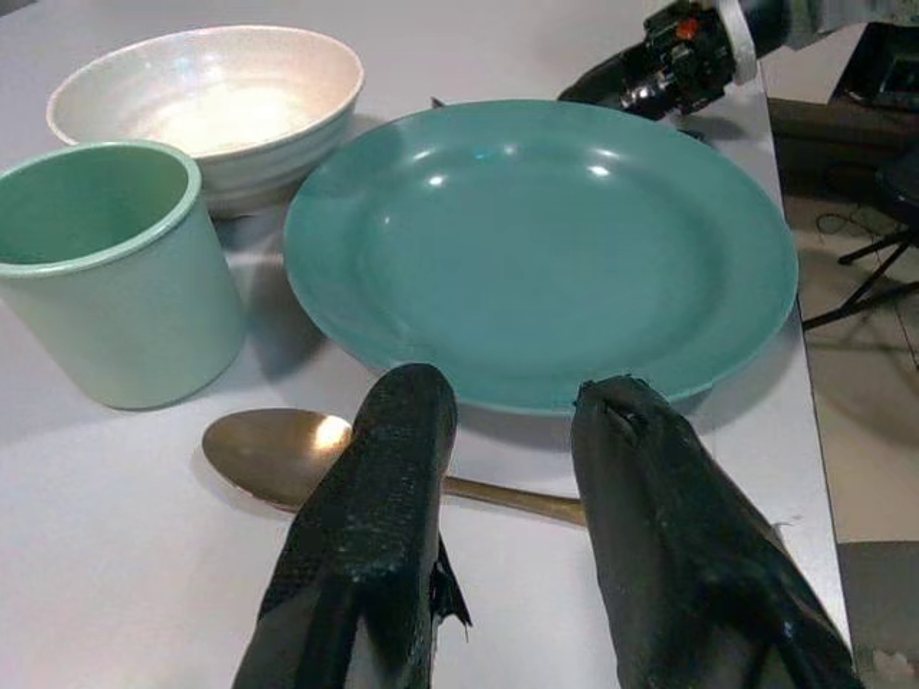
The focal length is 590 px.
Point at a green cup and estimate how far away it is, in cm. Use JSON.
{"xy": [117, 276], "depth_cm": 19.7}
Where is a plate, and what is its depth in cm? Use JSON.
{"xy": [532, 247], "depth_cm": 30.2}
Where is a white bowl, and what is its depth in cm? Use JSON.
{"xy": [253, 101], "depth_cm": 36.6}
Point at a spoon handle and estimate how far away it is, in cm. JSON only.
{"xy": [550, 505], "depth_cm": 21.4}
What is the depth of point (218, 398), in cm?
25.1
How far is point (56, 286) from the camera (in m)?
0.192
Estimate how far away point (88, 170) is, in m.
0.240
